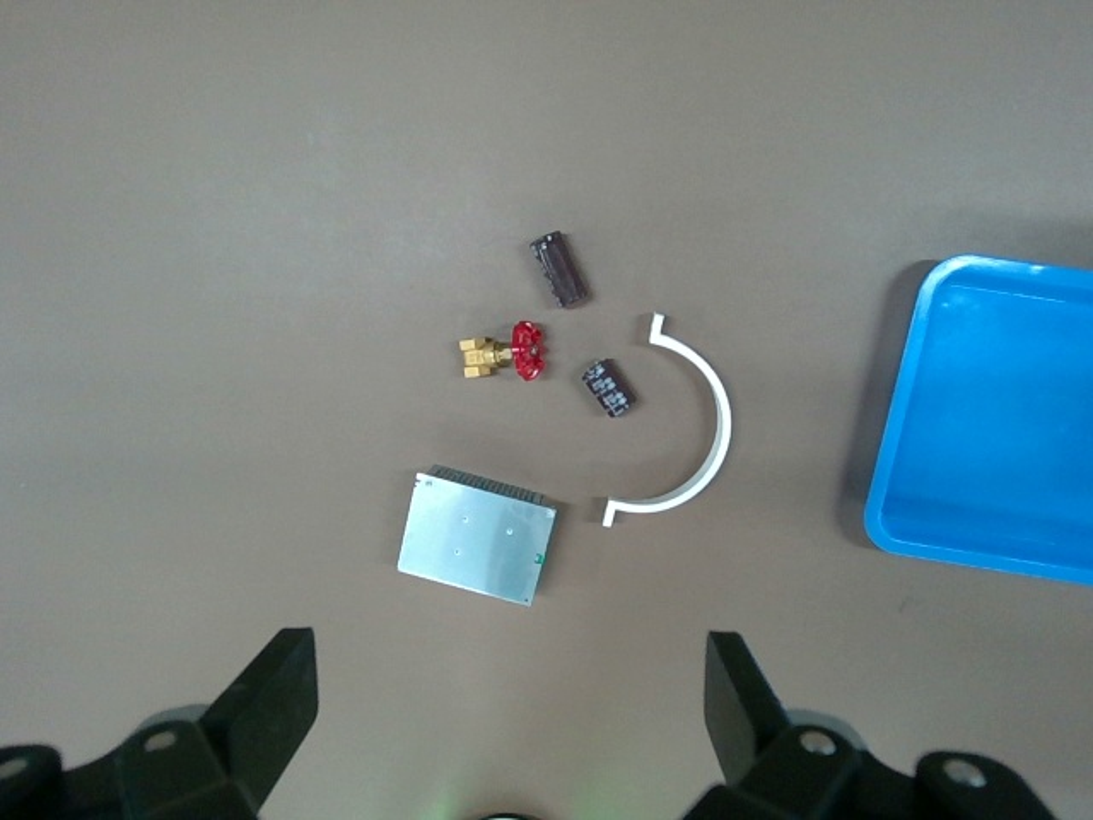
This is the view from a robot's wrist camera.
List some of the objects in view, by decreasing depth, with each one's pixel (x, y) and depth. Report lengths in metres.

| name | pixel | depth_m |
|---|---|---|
| blue plastic tray | [986, 453] | 0.596 |
| white curved handle | [718, 453] | 0.591 |
| black capacitor | [603, 380] | 0.582 |
| black capacitor | [567, 286] | 0.575 |

